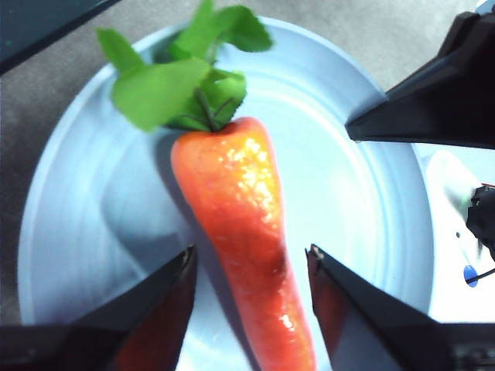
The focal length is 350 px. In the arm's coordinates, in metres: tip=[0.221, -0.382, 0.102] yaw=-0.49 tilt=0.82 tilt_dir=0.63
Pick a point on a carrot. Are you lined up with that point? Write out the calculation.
Carrot: at (244, 225)
Spot straight below the gripper: (230, 265)
Gap right in the image ≈ 0.001 m
Gap up in the image ≈ 0.015 m
Image right, in the arm's axes = (cos(yaw), sin(yaw)) = (cos(-0.49), sin(-0.49)) = (0.882, -0.471)
Image up, in the arm's axes = (-sin(yaw), cos(yaw)) = (0.471, 0.882)
Move = gap right × image right + gap up × image up = 0.001 × (0.882, -0.471) + 0.015 × (0.471, 0.882) = (0.008, 0.013) m
New position = tip + move = (0.221, -0.382) + (0.008, 0.013) = (0.229, -0.369) m
Length of the move = √(0.008² + 0.013²) = 0.015 m
Lined up (within 0.02 m)? 0.015 < 0.02, so yes
